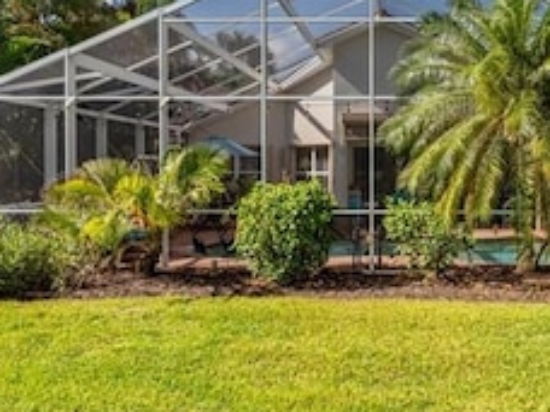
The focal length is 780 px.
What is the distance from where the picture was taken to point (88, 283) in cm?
1168

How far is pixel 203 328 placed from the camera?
29.2 feet

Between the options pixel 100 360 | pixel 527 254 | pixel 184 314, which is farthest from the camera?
pixel 527 254

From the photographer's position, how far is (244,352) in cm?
796

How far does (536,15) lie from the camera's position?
35.2 feet

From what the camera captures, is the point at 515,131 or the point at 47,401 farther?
the point at 515,131

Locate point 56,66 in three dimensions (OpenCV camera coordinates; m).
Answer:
(-3.54, -2.34, 13.64)

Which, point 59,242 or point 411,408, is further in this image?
point 59,242

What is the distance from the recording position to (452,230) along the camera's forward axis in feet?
37.4

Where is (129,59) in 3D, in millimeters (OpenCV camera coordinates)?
(-2487, -2605, 14250)

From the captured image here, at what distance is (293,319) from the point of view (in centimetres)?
923

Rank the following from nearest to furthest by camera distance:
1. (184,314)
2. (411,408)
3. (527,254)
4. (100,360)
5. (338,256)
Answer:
(411,408), (100,360), (184,314), (527,254), (338,256)

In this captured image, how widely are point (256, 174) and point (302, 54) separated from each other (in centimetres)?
383

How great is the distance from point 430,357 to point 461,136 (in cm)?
407

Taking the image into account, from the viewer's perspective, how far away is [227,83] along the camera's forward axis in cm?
1738

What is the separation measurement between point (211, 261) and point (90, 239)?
2811mm

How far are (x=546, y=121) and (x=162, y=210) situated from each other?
5.56 meters

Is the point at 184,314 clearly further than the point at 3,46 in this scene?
No

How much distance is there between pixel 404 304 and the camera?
992cm

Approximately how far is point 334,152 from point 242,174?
8.51 feet

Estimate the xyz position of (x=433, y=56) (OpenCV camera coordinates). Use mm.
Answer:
(2403, -2259, 11523)

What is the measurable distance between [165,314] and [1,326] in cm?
176

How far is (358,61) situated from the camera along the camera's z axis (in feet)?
63.1
